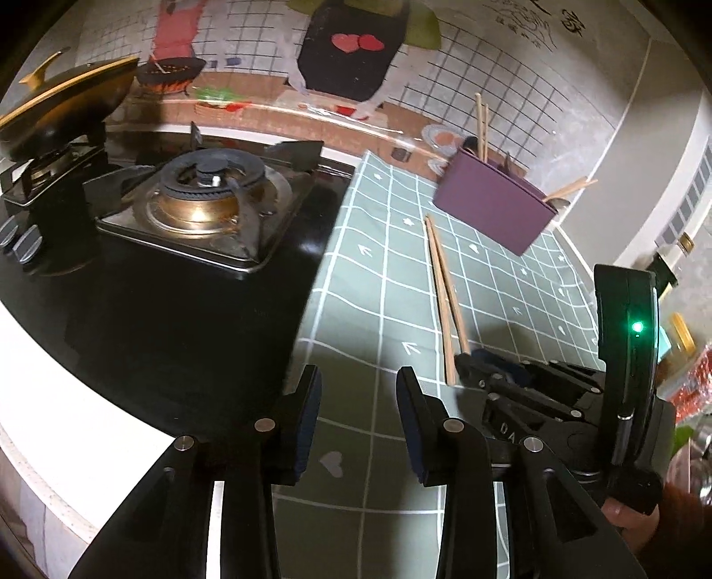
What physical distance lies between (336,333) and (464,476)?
14.0 cm

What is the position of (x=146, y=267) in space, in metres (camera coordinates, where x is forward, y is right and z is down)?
(0.173, -0.171, -0.028)

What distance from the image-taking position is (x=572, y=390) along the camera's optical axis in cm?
13.5

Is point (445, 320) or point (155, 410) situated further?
point (445, 320)

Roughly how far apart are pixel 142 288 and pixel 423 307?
0.782 feet

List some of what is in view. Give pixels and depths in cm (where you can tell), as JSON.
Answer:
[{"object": "gold-trimmed lid", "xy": [68, 79]}, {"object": "burner", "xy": [209, 196], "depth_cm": 20.5}, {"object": "cartoon decal", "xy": [352, 45]}, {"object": "holder", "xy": [494, 203], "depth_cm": 35.9}, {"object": "chopsticks", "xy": [441, 285], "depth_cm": 26.7}]

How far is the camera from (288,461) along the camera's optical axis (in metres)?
0.064

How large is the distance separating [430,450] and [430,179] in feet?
1.608

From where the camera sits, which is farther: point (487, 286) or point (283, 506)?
point (487, 286)

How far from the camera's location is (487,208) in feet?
1.213

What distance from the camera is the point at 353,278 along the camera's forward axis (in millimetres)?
232

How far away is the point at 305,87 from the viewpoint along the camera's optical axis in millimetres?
367

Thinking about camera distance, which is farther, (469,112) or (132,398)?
(469,112)

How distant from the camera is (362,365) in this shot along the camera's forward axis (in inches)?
7.13

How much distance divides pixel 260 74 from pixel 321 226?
367 millimetres

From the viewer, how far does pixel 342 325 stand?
19.5 cm

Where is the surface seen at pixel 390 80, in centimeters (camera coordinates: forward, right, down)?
(34.7, 5.6, -37.0)

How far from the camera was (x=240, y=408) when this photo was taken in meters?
0.140
